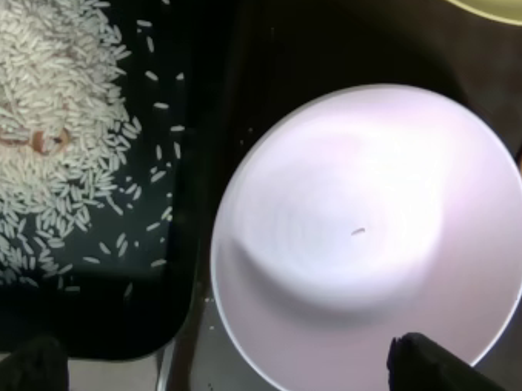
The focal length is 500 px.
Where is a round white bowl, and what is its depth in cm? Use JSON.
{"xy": [370, 239], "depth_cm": 22.3}
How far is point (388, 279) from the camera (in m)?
0.227
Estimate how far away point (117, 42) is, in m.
0.200
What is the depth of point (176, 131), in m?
0.208
